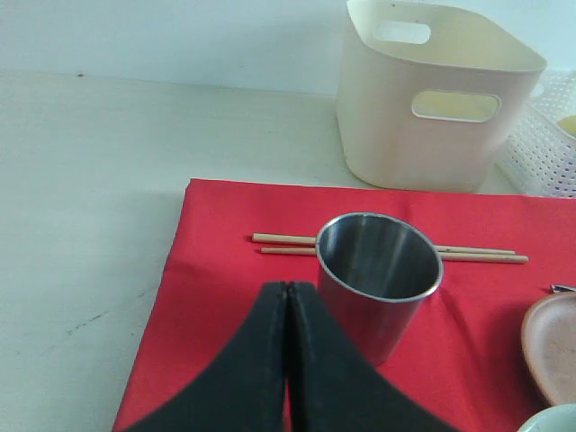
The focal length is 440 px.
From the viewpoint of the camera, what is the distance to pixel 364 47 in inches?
16.57

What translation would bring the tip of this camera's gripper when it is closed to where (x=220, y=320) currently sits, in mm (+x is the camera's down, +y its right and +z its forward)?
(54, -47, 186)

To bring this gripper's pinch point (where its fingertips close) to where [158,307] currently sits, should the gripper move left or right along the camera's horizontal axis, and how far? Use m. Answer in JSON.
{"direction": "left", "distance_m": 0.090}

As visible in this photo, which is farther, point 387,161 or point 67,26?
point 67,26

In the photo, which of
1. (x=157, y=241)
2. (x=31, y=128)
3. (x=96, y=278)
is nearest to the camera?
(x=96, y=278)

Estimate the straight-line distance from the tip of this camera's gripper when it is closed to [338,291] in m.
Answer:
0.142

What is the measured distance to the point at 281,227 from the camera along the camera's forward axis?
1.280ft

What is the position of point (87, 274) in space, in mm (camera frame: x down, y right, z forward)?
(60, -153, 345)

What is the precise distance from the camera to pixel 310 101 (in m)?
0.646

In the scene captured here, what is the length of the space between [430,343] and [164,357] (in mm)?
179

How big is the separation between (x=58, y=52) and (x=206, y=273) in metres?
0.470

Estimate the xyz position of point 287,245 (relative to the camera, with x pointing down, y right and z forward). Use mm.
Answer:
(42, 1, 375)

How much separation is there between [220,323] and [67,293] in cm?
11.8

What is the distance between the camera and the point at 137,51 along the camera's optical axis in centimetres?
62.9

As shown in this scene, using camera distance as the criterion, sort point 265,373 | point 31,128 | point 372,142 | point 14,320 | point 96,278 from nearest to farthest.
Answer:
point 265,373
point 14,320
point 96,278
point 372,142
point 31,128

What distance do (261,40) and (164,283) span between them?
0.411 m

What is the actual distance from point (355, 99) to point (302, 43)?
0.654 ft

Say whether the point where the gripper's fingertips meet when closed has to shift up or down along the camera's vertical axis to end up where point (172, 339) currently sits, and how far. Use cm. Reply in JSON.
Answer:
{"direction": "down", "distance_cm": 6.2}

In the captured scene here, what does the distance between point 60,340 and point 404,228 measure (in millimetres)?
241

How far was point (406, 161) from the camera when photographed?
1.472 ft

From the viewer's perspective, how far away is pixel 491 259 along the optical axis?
0.381 metres

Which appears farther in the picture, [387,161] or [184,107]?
[184,107]

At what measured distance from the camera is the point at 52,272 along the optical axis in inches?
13.52

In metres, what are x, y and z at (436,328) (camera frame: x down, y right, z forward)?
(0.095, 0.108, 0.321)

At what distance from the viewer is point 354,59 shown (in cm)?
46.6

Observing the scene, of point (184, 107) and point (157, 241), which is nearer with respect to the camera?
point (157, 241)

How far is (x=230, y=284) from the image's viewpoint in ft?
1.094
